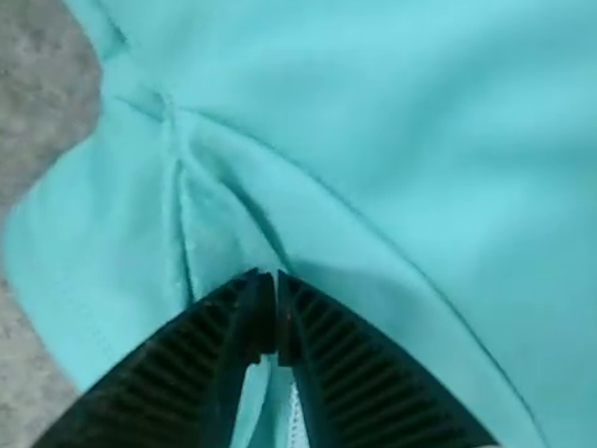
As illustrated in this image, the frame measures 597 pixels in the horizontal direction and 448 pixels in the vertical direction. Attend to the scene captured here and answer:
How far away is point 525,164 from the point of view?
0.389ft

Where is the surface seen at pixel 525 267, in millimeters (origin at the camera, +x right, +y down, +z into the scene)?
(49, 10, 128)

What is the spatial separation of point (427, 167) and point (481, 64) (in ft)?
0.073

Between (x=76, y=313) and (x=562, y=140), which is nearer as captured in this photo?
(x=562, y=140)

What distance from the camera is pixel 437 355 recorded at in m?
0.139

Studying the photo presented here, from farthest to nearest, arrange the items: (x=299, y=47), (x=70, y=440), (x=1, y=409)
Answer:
(x=1, y=409) > (x=299, y=47) > (x=70, y=440)

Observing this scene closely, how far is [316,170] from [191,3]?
0.040 m

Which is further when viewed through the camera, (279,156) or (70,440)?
(279,156)

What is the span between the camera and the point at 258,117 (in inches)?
4.66

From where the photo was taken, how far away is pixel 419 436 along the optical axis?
8.7 centimetres

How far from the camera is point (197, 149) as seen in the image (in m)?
0.121

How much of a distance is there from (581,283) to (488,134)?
0.042 m

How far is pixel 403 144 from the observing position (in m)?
0.119

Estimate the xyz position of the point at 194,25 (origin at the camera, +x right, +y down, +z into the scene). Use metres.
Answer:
(-0.020, -0.037, 0.112)

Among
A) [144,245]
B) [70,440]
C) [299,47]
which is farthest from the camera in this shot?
[144,245]

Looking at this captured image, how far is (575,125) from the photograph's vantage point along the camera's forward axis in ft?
0.376

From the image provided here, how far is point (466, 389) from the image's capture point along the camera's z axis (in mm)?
142

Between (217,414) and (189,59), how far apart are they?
0.065m

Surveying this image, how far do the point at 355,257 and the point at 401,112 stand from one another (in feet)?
0.109

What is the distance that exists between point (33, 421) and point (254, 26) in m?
0.124

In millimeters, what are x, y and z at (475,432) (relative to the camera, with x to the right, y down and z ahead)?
(26, 31, 88)

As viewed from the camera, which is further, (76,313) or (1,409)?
(1,409)

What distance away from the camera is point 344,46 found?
111 mm
